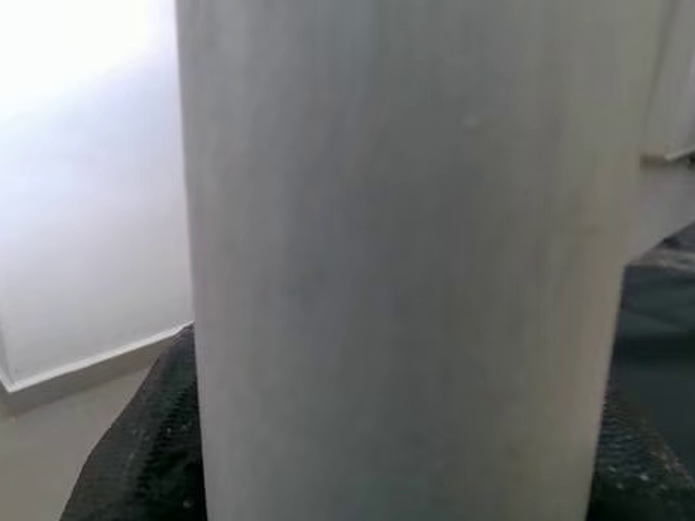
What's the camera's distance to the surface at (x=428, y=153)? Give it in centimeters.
4.9 centimeters

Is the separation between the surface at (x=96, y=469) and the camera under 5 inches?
yes

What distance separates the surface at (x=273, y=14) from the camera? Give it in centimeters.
4.8 centimeters

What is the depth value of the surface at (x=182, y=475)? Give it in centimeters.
6.0 centimeters

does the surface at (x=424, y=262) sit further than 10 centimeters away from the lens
no

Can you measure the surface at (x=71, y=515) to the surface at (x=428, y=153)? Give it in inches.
1.8 inches

